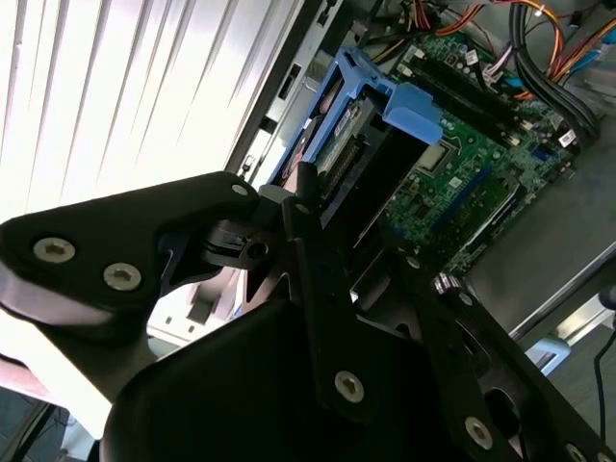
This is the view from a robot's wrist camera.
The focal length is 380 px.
Q: What's the distance to pixel (158, 104) from the camera position? Report lengths in cm. Round it.
A: Roughly 45 centimeters from the viewpoint.
Q: Of pixel (208, 92) and pixel (369, 142), which has the smaller depth?
A: Looks like pixel (369, 142).
Q: Which of these two is further from the camera: pixel (390, 110), pixel (488, 72)?
A: Pixel (488, 72) lies farther out.
